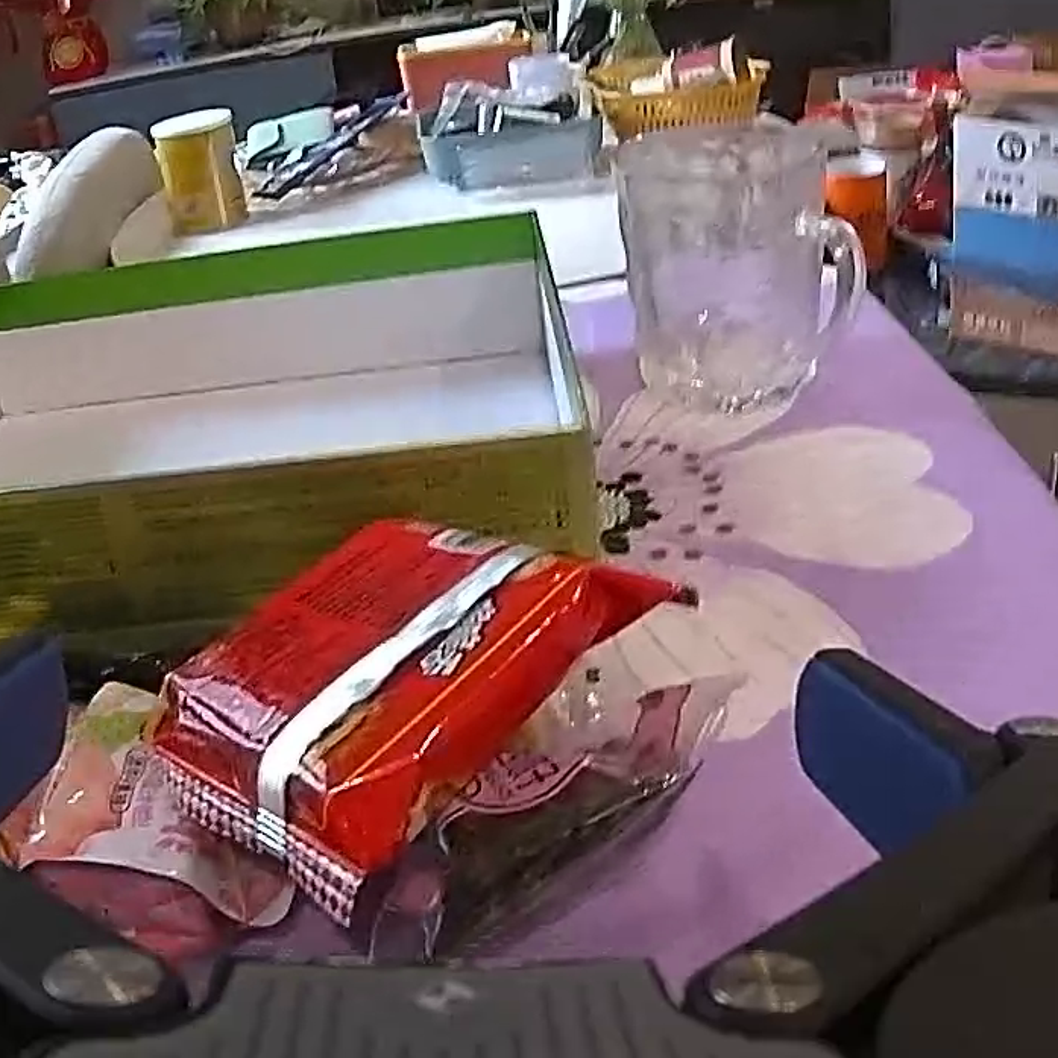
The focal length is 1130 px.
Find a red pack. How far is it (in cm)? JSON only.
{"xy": [343, 712], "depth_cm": 21.4}
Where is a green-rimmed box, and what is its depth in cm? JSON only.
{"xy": [6, 451], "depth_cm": 49.1}
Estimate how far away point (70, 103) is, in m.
2.475
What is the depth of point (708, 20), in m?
2.512
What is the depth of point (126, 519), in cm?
31.5
